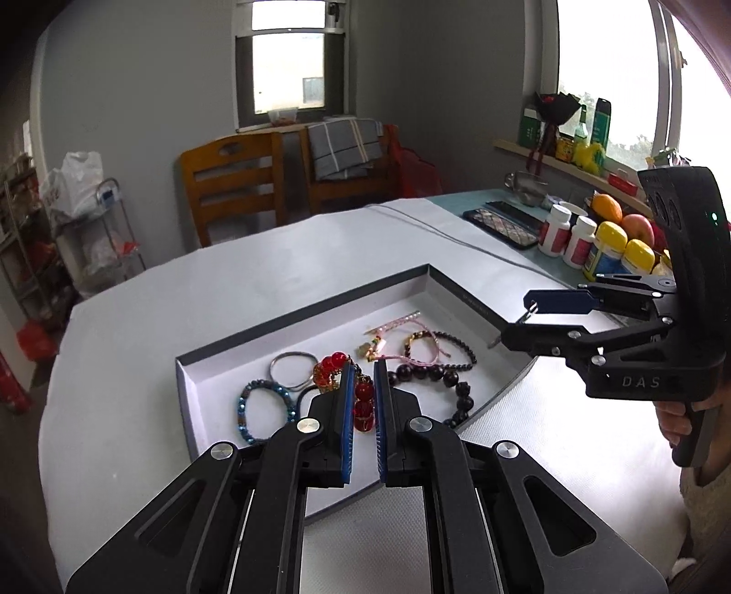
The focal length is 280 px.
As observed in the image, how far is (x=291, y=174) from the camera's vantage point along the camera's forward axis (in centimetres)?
102.5

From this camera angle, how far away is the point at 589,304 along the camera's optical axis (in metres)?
0.153

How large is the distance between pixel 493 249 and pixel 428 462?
1.480 ft

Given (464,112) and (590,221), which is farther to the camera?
(464,112)

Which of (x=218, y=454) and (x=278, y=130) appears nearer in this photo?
(x=218, y=454)

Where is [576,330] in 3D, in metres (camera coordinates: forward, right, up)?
(0.120, 0.114, -0.015)

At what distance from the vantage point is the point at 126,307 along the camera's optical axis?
0.318 meters

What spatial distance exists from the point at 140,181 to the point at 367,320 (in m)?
1.106

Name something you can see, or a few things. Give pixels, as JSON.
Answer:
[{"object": "thin silver bangle", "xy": [293, 368]}, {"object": "blue bead bracelet", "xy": [263, 411]}]

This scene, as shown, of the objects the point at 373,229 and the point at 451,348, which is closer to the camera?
the point at 451,348

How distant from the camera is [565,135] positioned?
0.638 m

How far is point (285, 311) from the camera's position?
32.0 centimetres

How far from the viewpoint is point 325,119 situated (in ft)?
3.286

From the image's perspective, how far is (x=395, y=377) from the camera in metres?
0.239

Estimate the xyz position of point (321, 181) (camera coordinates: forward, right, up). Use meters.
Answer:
(1.044, -0.177, 0.481)

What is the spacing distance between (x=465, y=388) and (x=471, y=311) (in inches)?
3.72

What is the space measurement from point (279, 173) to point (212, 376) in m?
0.944

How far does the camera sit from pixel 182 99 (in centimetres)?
68.6
